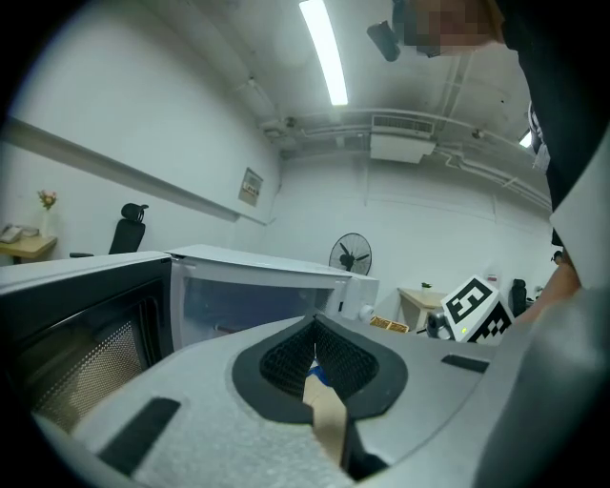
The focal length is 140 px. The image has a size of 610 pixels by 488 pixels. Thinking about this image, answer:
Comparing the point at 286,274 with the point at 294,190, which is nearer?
the point at 286,274

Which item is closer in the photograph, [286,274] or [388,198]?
[286,274]

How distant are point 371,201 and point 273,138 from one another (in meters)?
2.154

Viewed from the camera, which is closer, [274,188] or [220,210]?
[220,210]

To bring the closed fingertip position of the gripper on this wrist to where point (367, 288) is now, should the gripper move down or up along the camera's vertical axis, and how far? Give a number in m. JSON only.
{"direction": "down", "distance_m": 0.048}

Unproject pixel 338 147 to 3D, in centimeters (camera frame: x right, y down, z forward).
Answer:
(57.2, -186.1, 244.5)

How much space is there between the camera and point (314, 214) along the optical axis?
99.92 inches

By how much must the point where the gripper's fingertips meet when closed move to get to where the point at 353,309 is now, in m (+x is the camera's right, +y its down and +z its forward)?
(0.091, 0.093, 0.190)

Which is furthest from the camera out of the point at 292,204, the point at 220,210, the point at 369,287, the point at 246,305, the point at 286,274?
the point at 292,204

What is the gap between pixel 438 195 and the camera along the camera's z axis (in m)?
1.888

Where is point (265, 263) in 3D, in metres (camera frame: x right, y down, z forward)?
(-0.085, 0.038, 0.272)

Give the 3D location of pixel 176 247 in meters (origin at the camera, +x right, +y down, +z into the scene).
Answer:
(-1.599, 0.041, 1.391)

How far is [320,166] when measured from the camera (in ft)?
8.646

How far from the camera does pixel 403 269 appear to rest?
1.965 meters

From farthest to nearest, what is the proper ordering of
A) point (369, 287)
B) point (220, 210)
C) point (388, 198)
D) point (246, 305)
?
point (388, 198), point (220, 210), point (246, 305), point (369, 287)

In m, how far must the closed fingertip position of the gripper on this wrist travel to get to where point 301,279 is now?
0.147

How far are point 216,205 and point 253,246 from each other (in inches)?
40.23

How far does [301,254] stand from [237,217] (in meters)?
1.245

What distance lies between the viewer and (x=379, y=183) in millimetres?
2244

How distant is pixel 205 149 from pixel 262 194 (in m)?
1.272

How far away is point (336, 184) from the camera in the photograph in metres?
2.486

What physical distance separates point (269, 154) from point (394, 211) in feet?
8.105

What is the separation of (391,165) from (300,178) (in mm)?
1727

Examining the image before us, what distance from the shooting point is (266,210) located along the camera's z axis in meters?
2.721

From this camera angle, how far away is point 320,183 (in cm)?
258.9

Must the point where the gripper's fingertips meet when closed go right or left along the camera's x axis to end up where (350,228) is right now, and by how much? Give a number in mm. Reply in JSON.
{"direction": "right", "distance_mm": 669}

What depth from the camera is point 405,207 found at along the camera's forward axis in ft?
6.779
